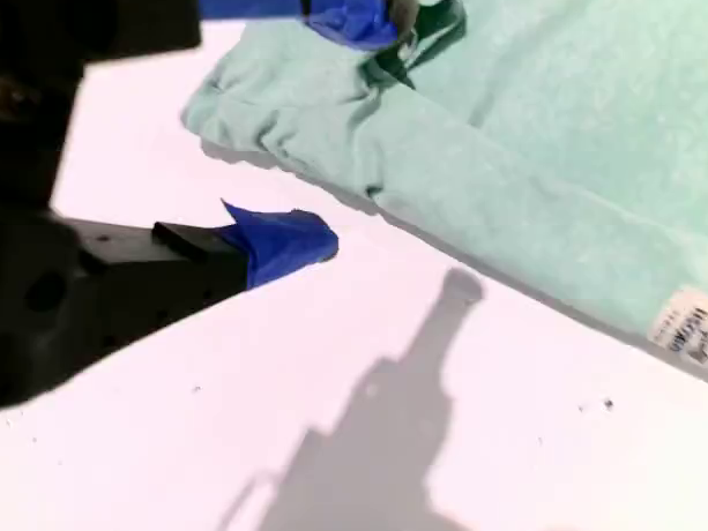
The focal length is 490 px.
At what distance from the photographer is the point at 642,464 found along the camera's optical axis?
0.444 feet

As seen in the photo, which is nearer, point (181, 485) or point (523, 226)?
point (523, 226)

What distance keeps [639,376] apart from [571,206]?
5.7 centimetres

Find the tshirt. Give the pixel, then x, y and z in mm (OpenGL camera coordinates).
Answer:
(536,158), at (61, 39, -162)

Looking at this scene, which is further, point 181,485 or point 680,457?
point 181,485

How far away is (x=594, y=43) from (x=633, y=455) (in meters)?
0.138

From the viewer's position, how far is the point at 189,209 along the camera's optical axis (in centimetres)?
25.0

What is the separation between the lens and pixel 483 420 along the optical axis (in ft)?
0.523

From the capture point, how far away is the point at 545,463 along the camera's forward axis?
14.8 centimetres

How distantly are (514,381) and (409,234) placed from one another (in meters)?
0.066

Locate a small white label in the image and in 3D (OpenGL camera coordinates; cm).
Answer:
[685,329], at (8.8, -1.9, -13.2)

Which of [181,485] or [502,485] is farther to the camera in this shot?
[181,485]

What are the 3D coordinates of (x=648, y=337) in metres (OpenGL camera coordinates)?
(0.081, -0.022, -0.136)

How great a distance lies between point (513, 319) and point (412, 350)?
38 mm

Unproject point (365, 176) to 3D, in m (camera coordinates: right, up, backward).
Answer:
(0.004, 0.037, -0.185)

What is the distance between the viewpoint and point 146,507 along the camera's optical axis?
23.3 cm

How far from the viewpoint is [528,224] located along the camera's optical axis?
157 millimetres

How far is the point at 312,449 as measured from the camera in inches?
7.54

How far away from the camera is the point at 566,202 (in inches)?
6.00
